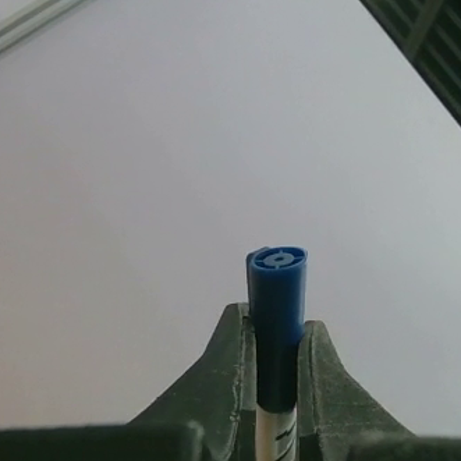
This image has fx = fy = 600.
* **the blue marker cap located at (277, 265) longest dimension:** 0.035m
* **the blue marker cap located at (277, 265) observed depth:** 0.120m
